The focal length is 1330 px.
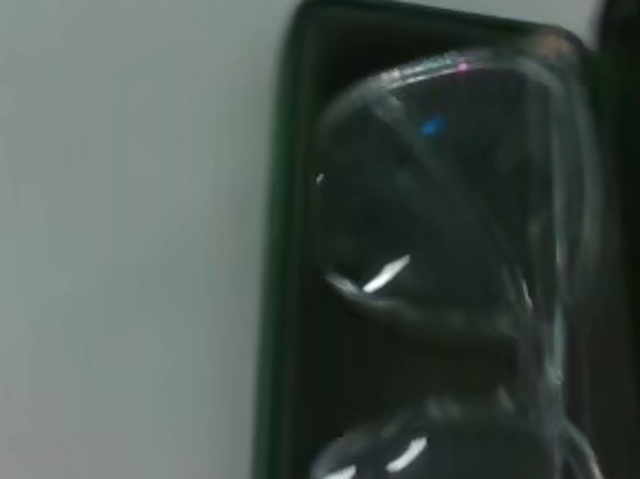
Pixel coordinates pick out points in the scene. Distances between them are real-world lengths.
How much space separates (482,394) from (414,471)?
2.0cm

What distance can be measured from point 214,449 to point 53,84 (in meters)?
0.08

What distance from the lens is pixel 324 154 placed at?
0.26m

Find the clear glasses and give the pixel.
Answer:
[447, 392]

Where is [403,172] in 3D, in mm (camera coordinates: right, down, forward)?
(16, -13, 256)

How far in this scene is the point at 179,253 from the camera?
0.26m

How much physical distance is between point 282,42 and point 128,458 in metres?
0.10

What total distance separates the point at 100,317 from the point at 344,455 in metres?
0.05

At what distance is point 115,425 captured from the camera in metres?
0.24

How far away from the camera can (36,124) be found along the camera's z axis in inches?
10.32

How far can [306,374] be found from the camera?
0.24m

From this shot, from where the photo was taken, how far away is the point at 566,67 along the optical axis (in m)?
0.26

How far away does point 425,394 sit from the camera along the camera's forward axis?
0.24 meters

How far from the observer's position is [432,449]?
23.1cm

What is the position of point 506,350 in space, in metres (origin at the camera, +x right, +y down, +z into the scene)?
(0.033, 0.020, 0.243)

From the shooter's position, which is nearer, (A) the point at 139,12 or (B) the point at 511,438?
(B) the point at 511,438
